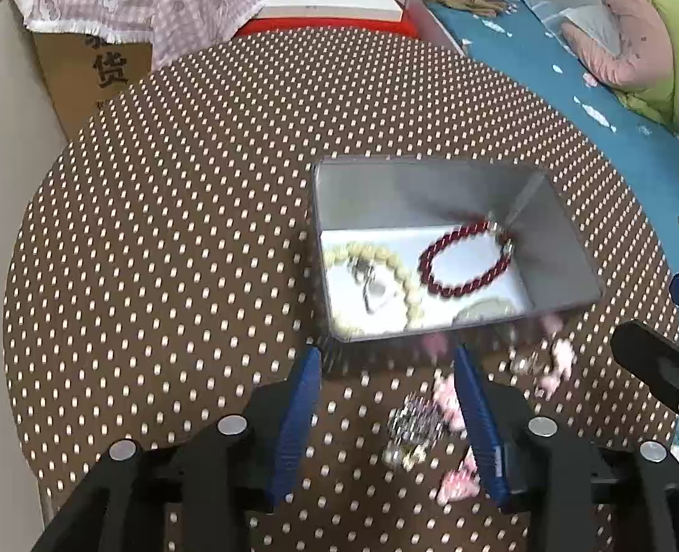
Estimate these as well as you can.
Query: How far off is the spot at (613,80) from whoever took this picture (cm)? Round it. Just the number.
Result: 99
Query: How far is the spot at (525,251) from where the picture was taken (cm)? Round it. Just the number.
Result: 24
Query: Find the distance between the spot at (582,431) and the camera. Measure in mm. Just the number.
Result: 194
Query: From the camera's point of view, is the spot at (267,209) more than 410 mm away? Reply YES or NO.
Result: NO
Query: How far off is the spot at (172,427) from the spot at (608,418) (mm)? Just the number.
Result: 272
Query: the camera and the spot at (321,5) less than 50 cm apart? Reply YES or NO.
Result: NO
